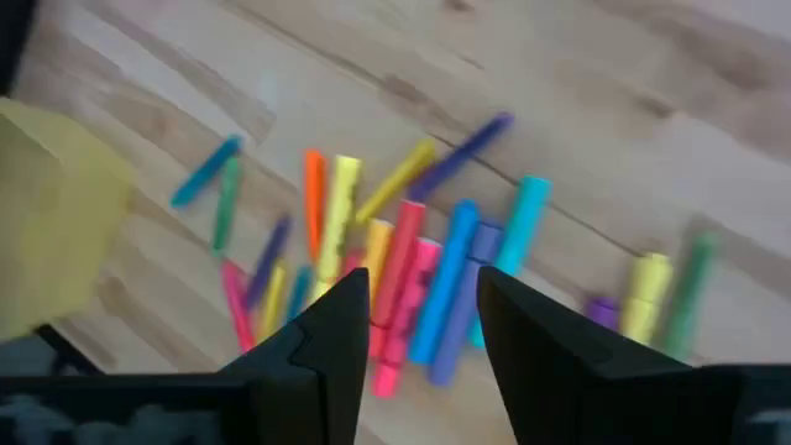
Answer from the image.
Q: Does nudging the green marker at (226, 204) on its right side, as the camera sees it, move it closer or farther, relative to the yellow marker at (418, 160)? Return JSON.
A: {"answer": "farther"}
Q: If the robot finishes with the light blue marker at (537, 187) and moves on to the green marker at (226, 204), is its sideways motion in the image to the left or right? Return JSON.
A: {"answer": "left"}
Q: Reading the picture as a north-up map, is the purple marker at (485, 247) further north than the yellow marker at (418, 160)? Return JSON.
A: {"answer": "no"}
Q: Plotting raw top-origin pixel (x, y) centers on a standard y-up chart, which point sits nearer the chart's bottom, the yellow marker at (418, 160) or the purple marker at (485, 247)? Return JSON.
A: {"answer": "the yellow marker"}
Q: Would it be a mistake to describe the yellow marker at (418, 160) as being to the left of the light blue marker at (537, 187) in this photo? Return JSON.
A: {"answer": "no"}
